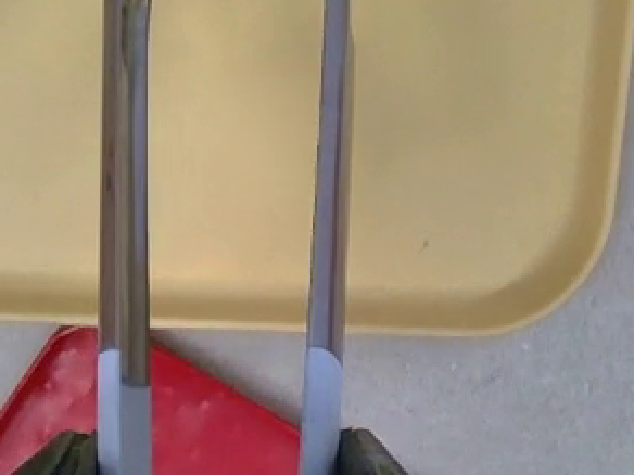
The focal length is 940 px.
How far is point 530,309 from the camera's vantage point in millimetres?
245

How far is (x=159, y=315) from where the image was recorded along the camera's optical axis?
23.9cm

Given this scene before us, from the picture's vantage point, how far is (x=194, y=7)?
233 millimetres

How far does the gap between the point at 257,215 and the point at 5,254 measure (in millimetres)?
66

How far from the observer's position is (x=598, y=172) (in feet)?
0.80

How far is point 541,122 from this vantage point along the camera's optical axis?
9.64 inches

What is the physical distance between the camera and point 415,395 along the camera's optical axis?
0.839 feet

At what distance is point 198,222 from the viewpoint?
0.24 metres

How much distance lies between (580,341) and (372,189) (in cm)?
7.2

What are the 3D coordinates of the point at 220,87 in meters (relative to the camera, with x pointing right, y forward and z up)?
(-0.025, 0.236, 0.037)

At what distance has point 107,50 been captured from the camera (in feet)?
0.54

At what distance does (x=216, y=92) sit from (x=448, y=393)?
4.03 inches

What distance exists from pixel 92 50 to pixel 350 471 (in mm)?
146

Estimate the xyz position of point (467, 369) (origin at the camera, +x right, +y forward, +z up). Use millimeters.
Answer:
(41, 256, -36)

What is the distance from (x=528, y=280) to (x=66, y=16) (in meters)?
0.14

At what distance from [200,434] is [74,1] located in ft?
0.38

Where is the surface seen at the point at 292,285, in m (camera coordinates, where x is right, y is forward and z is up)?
(-0.007, 0.245, -0.013)

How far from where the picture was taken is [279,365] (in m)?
0.25
